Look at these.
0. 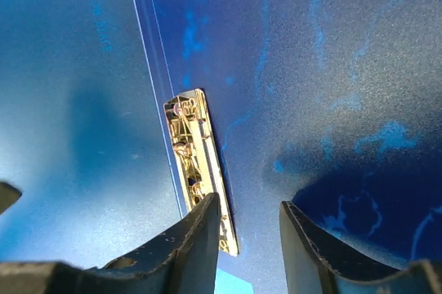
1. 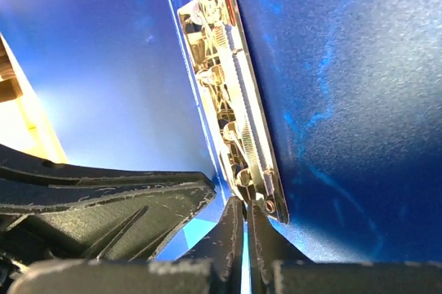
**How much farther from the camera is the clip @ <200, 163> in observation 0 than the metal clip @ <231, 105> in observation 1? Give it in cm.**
5.3 cm

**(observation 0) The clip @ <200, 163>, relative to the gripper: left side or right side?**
Left

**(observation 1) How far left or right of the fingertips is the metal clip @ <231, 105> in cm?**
Left: 0.6 cm

